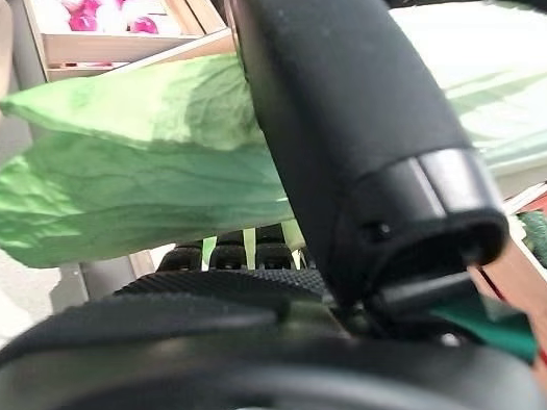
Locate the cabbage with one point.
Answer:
(138,169)

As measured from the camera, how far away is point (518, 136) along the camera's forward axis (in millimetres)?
88

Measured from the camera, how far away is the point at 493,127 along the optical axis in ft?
0.284

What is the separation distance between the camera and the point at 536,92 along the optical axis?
8.8 centimetres

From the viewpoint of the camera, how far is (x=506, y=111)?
87mm

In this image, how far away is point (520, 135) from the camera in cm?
8.8

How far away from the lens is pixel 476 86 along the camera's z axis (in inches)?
3.42

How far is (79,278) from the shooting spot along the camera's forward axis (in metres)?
0.751
